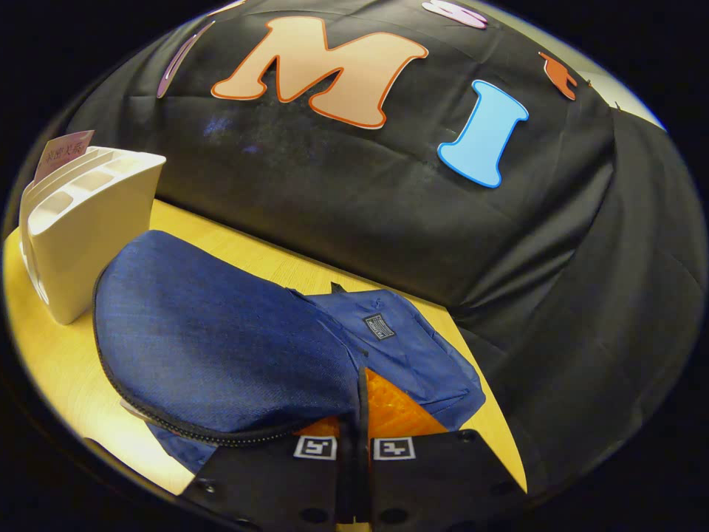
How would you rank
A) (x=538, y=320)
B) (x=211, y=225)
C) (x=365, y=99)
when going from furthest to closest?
(x=538, y=320) → (x=211, y=225) → (x=365, y=99)

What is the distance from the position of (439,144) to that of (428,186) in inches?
4.03

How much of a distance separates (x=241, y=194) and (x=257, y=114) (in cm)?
19.3

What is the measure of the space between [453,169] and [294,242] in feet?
1.196

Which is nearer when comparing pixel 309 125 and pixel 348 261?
pixel 309 125

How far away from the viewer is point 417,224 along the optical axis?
455 millimetres

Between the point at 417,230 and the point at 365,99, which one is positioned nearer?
the point at 365,99

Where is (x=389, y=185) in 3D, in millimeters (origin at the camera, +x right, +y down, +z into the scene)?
(65, -173, 419)

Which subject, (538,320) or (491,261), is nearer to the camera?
(491,261)

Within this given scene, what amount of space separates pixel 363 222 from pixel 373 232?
0.031m

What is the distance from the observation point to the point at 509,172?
399mm

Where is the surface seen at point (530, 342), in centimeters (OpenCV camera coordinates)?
(57.2, 27.8, 57.4)

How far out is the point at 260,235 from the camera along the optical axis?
0.472 metres

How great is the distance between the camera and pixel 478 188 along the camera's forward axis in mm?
417

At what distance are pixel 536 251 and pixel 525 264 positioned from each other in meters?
0.052

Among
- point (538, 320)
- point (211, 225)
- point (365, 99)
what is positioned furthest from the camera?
point (538, 320)

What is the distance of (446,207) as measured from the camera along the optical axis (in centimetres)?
43.9

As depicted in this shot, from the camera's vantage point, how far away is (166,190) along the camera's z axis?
40.6 cm

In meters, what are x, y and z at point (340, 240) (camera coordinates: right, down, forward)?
(-0.028, -0.058, 0.474)

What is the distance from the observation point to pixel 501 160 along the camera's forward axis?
1.274 ft

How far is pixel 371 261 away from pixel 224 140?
0.429 metres

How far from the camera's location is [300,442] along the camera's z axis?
0.206 feet

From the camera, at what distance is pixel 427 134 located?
1.221 ft
